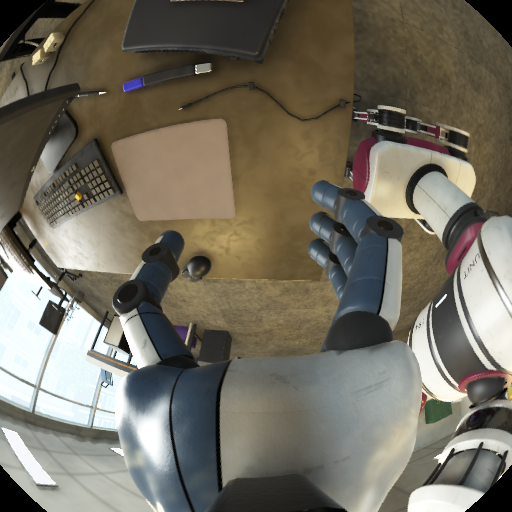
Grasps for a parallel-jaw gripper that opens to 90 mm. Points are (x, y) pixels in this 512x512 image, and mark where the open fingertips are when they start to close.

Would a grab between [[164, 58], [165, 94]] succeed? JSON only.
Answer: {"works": true}

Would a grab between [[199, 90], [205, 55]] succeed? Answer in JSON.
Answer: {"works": false, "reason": "off_balance"}

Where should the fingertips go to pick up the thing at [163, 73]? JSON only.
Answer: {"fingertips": [[165, 64], [167, 87]]}

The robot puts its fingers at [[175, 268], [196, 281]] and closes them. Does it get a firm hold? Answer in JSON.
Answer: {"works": false, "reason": "slips"}

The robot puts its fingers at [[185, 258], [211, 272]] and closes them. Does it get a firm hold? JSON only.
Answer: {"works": true}

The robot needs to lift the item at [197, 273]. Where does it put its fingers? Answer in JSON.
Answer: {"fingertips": [[182, 265], [213, 267]]}

